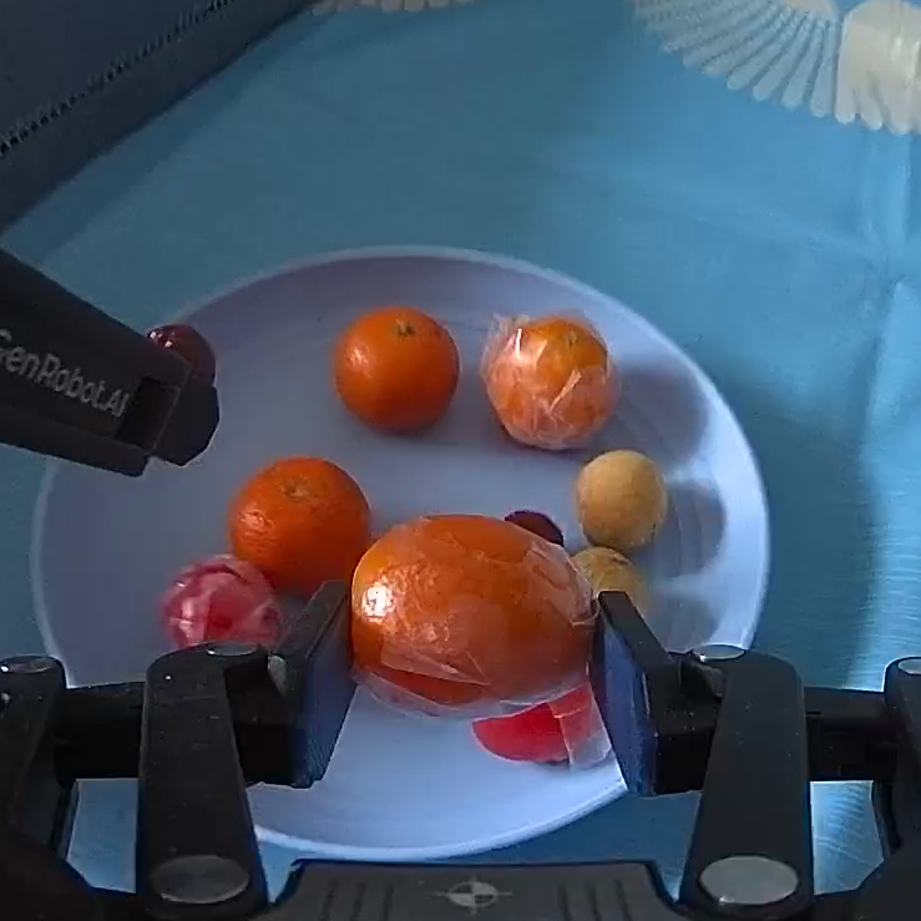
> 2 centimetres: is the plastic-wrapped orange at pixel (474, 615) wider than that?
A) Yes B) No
A)
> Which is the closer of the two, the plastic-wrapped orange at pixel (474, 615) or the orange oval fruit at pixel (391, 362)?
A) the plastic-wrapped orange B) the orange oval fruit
A)
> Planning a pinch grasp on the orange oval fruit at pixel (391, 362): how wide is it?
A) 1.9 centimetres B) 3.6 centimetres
B)
